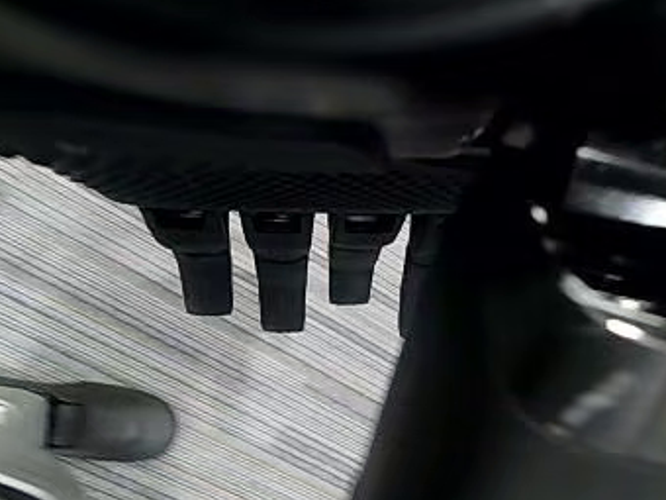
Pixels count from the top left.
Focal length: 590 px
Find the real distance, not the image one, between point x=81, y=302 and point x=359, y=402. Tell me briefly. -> roughly 29.2 cm
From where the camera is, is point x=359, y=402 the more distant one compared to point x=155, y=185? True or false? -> true
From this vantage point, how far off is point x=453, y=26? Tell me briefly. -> Somewhere near 5.2 cm.
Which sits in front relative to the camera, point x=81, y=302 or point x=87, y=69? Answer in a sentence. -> Point x=87, y=69 is closer.
